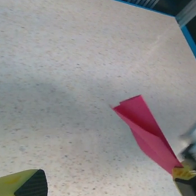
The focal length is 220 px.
Prompt: Measured only along the gripper's pointing direction, how far away from the fingertips is the plane seen at <146, 131> in mm?
Response: about 185 mm

Prompt: how much left or right till im lined up with the plane seen at <146, 131>
In mm, please.
Response: right: 31 mm

